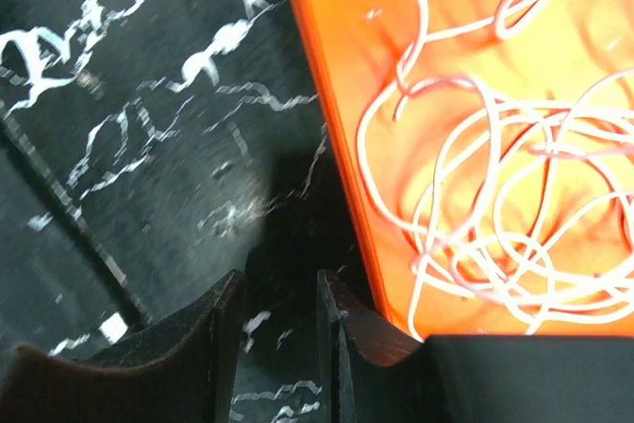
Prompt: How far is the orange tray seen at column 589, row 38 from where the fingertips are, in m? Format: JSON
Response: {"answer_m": 0.134}

